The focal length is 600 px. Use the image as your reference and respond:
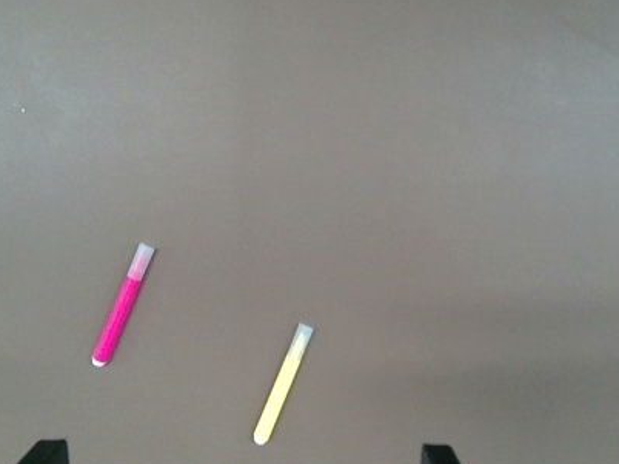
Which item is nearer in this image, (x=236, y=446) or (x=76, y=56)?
(x=76, y=56)

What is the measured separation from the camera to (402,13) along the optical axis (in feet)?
1.91

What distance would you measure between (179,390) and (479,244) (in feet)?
1.12

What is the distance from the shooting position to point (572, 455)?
0.63 meters

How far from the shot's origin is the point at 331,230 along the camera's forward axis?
599mm

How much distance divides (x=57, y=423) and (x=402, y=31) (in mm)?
527

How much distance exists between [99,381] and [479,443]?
15.80 inches

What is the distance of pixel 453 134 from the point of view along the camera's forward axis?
1.952 ft

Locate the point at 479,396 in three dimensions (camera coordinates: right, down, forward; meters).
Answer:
(0.177, 0.172, 0.623)

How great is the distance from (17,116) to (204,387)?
327 millimetres

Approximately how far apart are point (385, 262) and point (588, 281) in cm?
21.1

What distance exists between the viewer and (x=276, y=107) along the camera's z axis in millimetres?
584

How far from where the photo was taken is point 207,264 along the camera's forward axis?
596 mm

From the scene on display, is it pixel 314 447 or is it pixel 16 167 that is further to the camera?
pixel 314 447

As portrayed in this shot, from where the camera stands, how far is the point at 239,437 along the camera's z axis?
2.019 ft

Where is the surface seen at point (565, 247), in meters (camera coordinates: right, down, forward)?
(0.260, 0.016, 0.611)

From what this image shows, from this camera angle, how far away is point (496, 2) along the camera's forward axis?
58.4 centimetres

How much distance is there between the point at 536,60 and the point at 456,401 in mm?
352

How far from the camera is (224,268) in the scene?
1.961 ft

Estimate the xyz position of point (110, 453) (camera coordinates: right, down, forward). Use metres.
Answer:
(-0.208, 0.232, 0.610)
